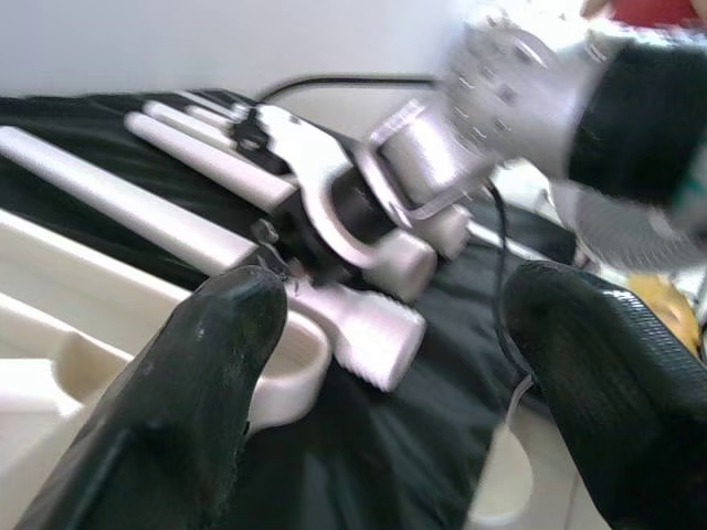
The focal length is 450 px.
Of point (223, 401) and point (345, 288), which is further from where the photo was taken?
point (345, 288)

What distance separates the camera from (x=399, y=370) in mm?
268

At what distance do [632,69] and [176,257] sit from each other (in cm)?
27.6

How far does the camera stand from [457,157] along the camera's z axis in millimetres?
221

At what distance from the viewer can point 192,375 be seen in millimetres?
61

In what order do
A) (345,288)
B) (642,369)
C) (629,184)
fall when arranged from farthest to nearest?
1. (345,288)
2. (629,184)
3. (642,369)

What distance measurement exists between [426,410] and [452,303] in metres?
0.12

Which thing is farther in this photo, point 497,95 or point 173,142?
point 173,142

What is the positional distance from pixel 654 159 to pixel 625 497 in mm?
140

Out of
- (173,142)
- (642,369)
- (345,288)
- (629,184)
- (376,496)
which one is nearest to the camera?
(642,369)

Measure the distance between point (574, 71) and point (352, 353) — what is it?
0.18 m

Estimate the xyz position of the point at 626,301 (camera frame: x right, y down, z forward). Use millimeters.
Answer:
(44, 6, 72)

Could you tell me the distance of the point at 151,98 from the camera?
59.4 cm

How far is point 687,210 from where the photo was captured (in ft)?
0.55

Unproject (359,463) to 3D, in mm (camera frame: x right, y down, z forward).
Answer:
(1, 99, 221)

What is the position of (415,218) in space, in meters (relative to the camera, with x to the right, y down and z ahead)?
(0.033, -0.025, 0.246)

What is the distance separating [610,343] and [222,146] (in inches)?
17.86

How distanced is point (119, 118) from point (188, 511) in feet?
1.79

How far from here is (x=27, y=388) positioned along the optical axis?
0.606 ft

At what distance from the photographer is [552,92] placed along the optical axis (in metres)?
0.17

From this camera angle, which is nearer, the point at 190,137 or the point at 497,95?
the point at 497,95

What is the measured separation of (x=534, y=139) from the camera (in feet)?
0.61

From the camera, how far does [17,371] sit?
186 mm
